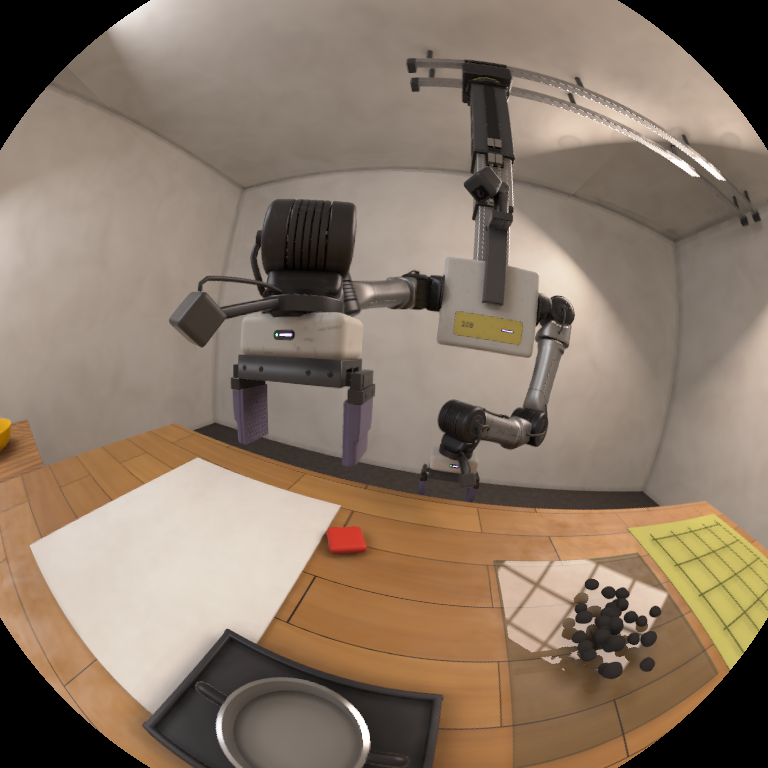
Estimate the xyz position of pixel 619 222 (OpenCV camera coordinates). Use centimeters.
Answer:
(213.3, -146.3, 147.1)

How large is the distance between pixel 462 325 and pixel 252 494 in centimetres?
68.1

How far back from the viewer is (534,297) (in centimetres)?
70.1

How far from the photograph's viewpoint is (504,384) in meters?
1.916

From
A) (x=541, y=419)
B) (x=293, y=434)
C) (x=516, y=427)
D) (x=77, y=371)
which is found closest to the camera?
(x=516, y=427)

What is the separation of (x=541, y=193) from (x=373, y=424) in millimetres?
2458

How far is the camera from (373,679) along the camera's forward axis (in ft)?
0.454

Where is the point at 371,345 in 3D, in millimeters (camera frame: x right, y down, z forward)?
(-97, -298, 2083)

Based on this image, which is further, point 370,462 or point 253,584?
point 370,462

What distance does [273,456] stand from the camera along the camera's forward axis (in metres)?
2.070

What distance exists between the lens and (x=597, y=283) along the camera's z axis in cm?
163.3

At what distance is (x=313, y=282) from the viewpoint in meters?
0.193

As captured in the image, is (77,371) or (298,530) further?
(77,371)

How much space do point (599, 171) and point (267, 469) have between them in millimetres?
2595

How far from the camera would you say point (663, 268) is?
1.410 metres

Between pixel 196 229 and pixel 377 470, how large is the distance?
2.693 m

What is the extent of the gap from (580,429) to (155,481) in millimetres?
2532

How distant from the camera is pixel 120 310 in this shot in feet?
4.119

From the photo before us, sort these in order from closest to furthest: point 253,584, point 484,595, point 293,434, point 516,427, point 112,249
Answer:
point 253,584, point 484,595, point 516,427, point 112,249, point 293,434

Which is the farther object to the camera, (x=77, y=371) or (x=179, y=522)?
(x=77, y=371)

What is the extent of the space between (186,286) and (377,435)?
7.090 feet

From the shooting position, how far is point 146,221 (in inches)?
48.44

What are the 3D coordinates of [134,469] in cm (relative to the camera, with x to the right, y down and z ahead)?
(-49.8, 17.1, 35.8)
